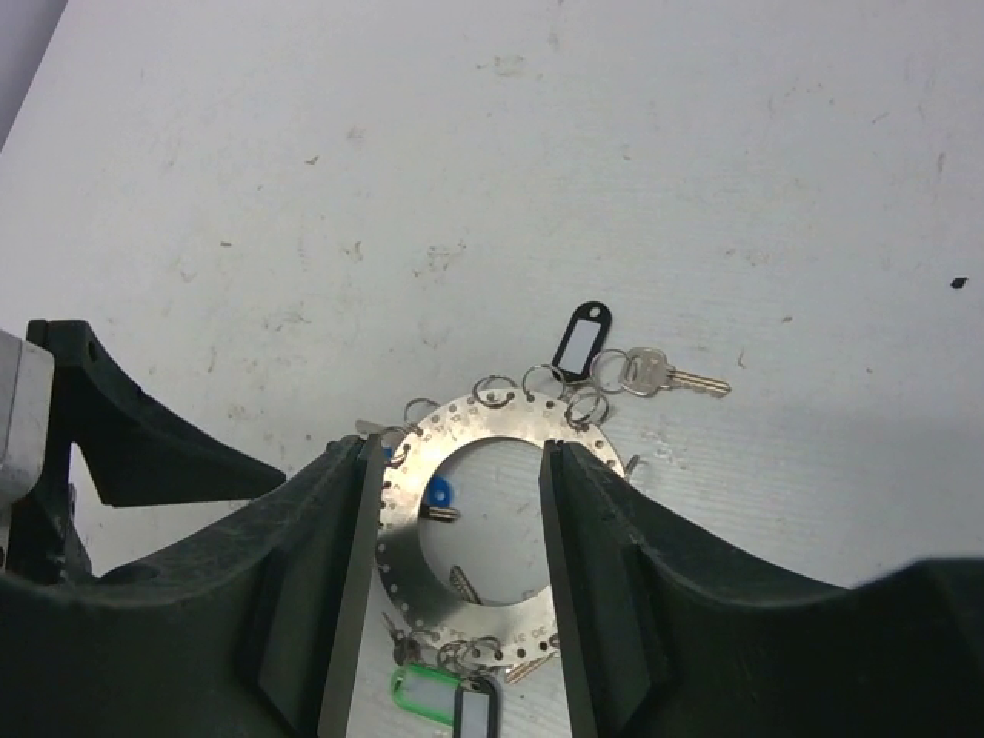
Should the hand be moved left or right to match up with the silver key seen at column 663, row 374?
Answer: right
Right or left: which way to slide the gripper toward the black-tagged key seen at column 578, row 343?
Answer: right
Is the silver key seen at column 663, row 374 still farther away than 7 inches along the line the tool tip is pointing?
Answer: nope
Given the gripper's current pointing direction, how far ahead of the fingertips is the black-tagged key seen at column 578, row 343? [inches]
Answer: 6.3
